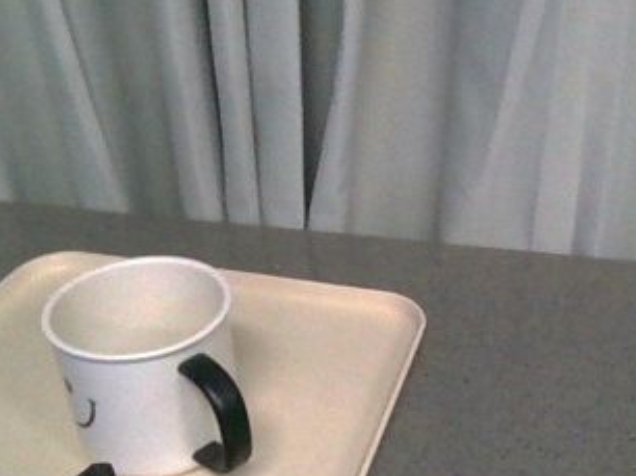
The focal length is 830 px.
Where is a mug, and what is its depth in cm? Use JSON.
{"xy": [138, 333], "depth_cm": 48.1}
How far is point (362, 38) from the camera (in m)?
0.60
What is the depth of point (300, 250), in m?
0.67
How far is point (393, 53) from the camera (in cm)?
60.9
